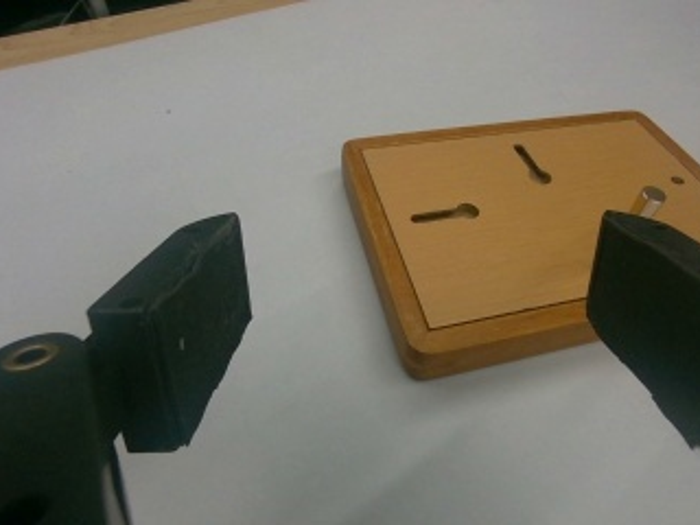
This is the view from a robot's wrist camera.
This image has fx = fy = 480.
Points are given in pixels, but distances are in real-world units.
Operator: Calculate the distance from point (331, 259) to point (287, 219).
Robot: approx 3.2 cm
Operator: What's the depth of point (486, 132) in this frame?
Robot: It's 24.1 cm away.
Operator: Compute the depth of point (403, 112) in camera coordinates.
Robot: Depth: 28.6 cm.
Operator: Quick check: how far is point (593, 173) from point (403, 112)?
Robot: About 11.8 cm, straight-line.
Operator: Which is the more distant of point (287, 219) and point (657, 502)?
Robot: That's point (287, 219).
Operator: Along the viewing direction, how far away is point (593, 173)?
Robot: The depth is 21.9 cm.
Operator: what depth is point (331, 259) at
Robot: Depth: 20.9 cm.
